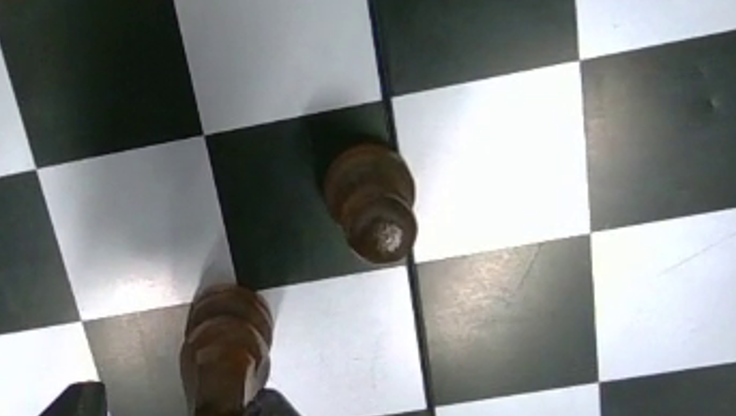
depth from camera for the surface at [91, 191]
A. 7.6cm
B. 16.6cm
B

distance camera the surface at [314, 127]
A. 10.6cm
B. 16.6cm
B

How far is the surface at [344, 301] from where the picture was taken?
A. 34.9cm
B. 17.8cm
B

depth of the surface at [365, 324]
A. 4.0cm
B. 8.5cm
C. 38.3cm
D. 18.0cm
D

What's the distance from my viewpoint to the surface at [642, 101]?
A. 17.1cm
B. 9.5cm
A

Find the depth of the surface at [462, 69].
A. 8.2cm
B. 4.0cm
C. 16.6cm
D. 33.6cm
C

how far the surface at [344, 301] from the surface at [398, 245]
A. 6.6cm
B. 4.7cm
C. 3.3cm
C

